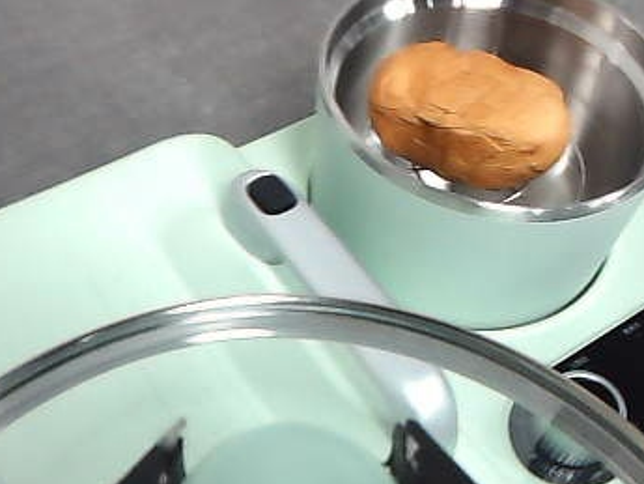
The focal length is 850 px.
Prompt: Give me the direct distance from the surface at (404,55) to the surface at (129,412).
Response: Roughly 20.8 cm

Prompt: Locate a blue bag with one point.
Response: I can't see the blue bag here.

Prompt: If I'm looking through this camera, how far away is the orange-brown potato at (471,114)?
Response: Roughly 37.4 cm

